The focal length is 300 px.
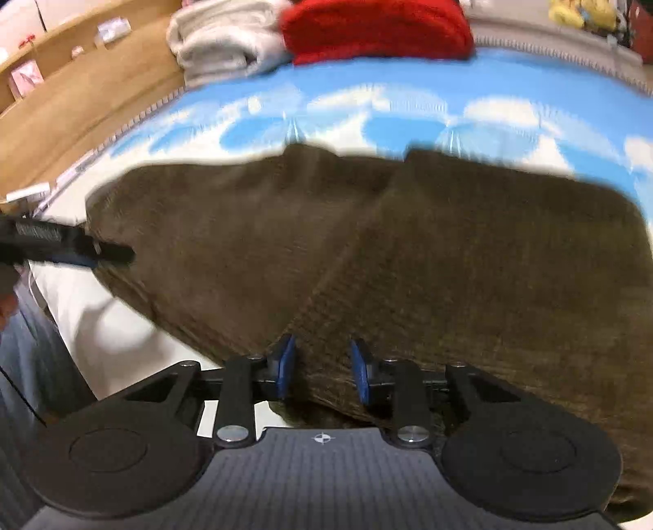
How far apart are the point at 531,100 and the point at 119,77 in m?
1.41

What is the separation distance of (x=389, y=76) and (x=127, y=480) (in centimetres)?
76.4

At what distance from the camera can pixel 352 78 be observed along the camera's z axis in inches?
24.58

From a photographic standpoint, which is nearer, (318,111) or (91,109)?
(318,111)

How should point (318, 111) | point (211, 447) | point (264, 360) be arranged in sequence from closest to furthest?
1. point (211, 447)
2. point (264, 360)
3. point (318, 111)

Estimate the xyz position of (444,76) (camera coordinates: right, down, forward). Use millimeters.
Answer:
(277, -450, 551)

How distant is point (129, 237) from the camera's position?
318 mm

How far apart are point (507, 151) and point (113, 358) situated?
0.51 metres

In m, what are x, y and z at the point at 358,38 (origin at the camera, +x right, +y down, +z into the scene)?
(0.103, -0.675, 0.687)

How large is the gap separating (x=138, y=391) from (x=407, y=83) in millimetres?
682

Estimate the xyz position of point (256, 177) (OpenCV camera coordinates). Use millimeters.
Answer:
(-74, -106, 323)

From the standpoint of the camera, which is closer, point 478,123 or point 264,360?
point 264,360

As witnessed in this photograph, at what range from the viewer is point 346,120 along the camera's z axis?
0.46 meters

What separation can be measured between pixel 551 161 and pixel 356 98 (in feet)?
1.25

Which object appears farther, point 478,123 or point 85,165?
point 85,165

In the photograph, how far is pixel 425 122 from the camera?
0.40 metres

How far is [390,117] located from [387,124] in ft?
0.09

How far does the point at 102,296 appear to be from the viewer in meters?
0.30

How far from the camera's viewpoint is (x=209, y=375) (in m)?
0.09

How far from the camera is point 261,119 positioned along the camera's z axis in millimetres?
549

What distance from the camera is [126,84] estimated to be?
0.91 meters

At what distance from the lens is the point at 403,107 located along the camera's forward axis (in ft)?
1.49

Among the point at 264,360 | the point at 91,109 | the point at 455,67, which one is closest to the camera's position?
the point at 264,360
